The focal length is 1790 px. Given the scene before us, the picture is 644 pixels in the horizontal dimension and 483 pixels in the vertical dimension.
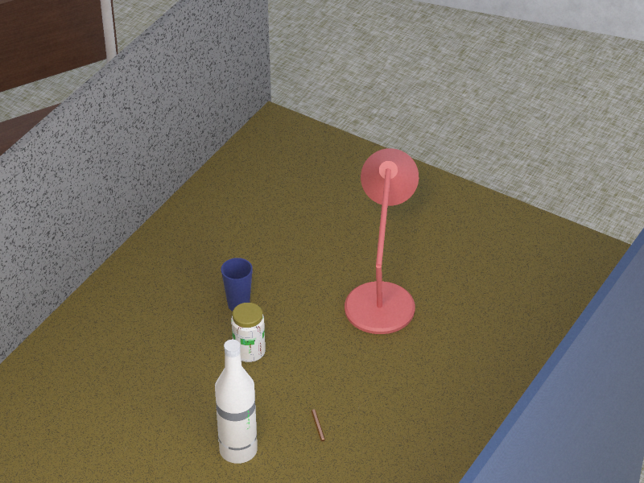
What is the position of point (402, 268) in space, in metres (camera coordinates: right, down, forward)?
(0.176, 0.059, 3.950)

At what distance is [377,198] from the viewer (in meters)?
3.89

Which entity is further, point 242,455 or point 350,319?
point 350,319

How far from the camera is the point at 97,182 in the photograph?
381.9 centimetres

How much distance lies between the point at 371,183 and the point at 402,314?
0.29 m

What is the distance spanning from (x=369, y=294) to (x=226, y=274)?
312 millimetres

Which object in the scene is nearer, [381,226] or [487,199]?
[381,226]

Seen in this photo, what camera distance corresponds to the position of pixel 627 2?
577.0 centimetres

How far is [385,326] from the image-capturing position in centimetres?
379.7

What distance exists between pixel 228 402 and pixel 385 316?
0.52m

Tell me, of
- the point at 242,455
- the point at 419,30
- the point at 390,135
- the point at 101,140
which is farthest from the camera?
the point at 419,30

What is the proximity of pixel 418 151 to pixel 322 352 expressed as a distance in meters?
1.79

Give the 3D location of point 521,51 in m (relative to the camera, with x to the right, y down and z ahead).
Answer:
(0.646, -0.614, 5.813)

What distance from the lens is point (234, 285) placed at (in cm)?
378.6

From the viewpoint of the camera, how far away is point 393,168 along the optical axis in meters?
3.82

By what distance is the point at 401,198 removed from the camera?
3.89 metres

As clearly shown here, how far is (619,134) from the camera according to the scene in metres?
5.51

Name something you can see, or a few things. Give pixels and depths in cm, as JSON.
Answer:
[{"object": "cup", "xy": [237, 281], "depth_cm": 377.6}]
